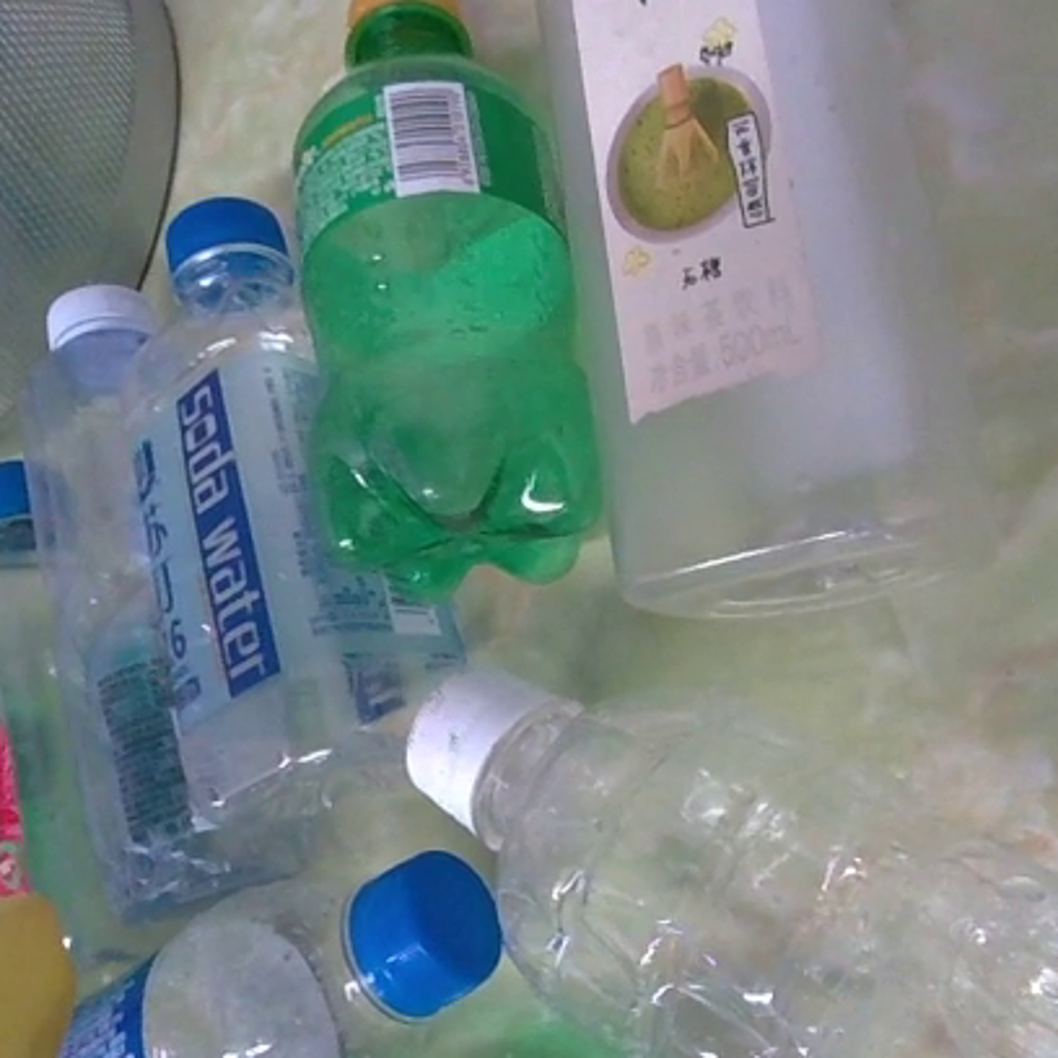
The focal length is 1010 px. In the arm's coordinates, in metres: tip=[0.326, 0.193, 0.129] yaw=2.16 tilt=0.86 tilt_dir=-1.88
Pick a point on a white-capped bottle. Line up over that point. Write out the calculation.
White-capped bottle: at (753, 906)
Going straight down, the gripper lands at: (838, 862)
Error right in the picture ≈ -0.012 m
Error up in the picture ≈ -0.005 m
Picture right, in the arm's axes = (cos(yaw), sin(yaw)) = (cos(2.16), sin(2.16)) = (-0.556, 0.831)
Picture up, in the arm's axes = (-sin(yaw), cos(yaw)) = (-0.831, -0.556)
Move = error right × picture right + error up × picture up = -0.012 × (-0.556, 0.831) + (-0.005) × (-0.831, -0.556) = (0.011, -0.007) m
Goal = tip + move = (0.326, 0.193) + (0.011, -0.007) = (0.337, 0.186) m
Distance to move = √(0.011² + (-0.007)²) = 0.013 m
Already lined up (within 0.02 m)? 0.013 < 0.02, so yes
